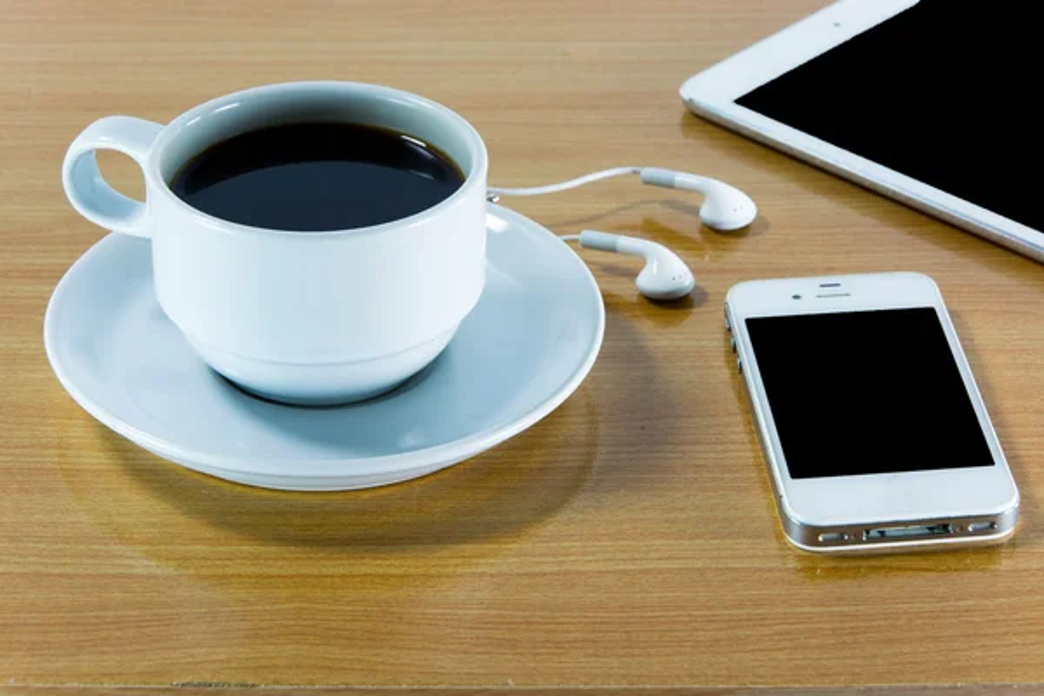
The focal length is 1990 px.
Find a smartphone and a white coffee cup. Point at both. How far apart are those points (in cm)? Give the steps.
Smartphone: pixel (869, 413), depth ≈ 52.8 cm
White coffee cup: pixel (300, 277), depth ≈ 48.3 cm
Difference across the image ≈ 15.0 cm
Depth difference = 52.8 − 48.3 = 4.5 cm
Straight-line distance = √(difference across the image² + depth difference²) = √(15.0² + 4.5²) = 15.7 cm
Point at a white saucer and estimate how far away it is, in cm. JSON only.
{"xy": [331, 441], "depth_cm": 50.9}
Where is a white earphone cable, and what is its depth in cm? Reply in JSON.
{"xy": [566, 183], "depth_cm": 63.1}
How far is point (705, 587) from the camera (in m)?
0.495
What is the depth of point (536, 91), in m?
0.694
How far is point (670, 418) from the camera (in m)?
0.544
